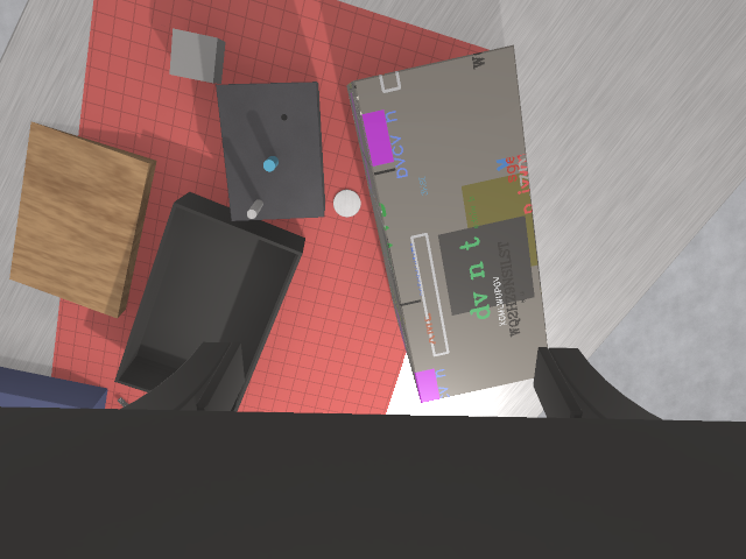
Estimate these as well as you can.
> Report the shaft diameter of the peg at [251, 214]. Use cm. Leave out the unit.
0.6
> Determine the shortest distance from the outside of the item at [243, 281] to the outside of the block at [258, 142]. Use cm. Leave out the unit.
0.5
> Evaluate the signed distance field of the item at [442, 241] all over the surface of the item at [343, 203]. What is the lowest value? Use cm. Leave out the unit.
0.9
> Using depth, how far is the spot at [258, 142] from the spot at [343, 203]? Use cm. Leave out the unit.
9.5
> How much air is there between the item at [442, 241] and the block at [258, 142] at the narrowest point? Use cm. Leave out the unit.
2.1
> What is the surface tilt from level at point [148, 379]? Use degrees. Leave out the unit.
90
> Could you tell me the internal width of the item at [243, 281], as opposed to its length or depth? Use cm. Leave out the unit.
9.4
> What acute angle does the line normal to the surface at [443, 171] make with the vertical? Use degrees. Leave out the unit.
0
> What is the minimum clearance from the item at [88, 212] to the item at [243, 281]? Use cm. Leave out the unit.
1.8
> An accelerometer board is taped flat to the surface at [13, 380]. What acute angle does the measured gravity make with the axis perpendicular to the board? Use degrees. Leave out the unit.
90
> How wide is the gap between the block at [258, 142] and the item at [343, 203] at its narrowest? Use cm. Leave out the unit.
0.6
